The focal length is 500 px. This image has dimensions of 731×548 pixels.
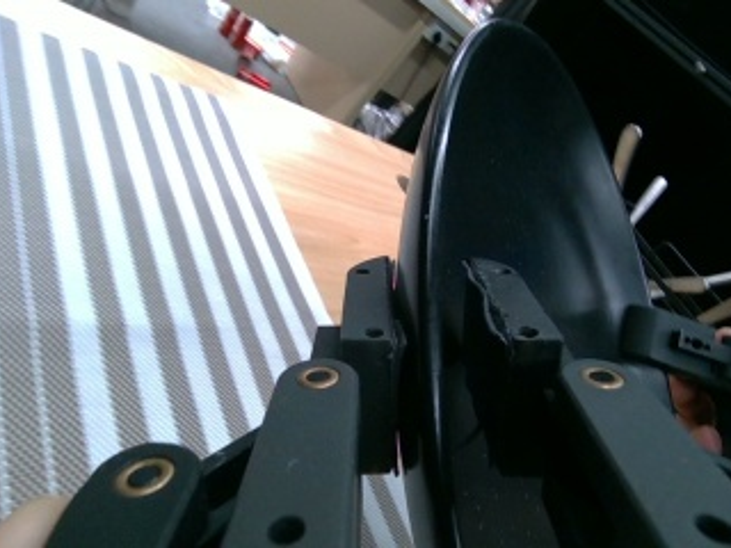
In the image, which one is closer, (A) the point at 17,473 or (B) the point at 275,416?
(B) the point at 275,416

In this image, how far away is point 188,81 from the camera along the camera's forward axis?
0.398 m

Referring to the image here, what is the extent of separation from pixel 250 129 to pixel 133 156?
131mm

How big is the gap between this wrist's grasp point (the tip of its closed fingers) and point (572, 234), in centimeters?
12.4

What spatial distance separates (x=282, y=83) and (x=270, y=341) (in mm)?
2222

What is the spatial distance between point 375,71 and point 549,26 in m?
0.741

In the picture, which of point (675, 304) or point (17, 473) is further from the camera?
point (675, 304)

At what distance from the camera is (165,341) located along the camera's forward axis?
0.231 metres

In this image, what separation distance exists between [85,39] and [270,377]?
0.271 m

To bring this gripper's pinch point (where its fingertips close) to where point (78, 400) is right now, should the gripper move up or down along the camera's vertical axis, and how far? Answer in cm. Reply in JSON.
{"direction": "down", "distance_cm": 4.1}

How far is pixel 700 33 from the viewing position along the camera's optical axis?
3.853 feet

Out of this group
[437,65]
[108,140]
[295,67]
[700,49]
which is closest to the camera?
[108,140]

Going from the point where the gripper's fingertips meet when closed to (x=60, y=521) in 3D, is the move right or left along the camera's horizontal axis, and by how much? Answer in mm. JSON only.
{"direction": "left", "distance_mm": 44}

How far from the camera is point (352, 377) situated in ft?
0.227

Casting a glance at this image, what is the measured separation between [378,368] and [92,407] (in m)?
0.161

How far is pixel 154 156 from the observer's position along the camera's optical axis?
310 millimetres

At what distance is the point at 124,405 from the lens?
201mm

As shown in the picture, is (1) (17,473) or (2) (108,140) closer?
(1) (17,473)

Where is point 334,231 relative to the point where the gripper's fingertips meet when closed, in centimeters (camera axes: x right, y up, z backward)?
(-3.8, 4.1, -27.9)

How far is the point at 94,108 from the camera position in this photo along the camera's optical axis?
0.303 meters

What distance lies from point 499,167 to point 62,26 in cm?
32.3

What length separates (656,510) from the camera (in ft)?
0.146

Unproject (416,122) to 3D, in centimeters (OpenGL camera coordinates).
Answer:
(17.5, 51.2, -166.3)

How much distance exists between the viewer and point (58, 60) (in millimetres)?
311

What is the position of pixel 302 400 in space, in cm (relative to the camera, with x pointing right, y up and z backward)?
(-0.8, -1.6, -6.5)

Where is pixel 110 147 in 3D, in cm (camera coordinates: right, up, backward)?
(-14.7, 7.3, -29.2)

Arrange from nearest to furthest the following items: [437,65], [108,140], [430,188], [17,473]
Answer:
[430,188] → [17,473] → [108,140] → [437,65]
